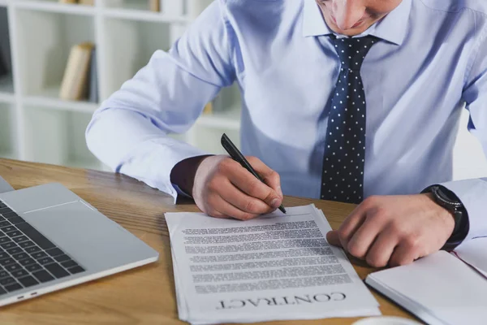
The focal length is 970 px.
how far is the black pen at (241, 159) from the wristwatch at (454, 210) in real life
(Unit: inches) 13.2 inches.
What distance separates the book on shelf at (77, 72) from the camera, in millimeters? 3103 millimeters.
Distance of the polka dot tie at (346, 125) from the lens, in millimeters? 1726 millimeters.
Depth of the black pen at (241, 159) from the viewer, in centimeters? 152.2 centimeters.
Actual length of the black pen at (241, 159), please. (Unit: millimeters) 155 millimeters.
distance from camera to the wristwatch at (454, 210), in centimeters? 144.2 centimeters.
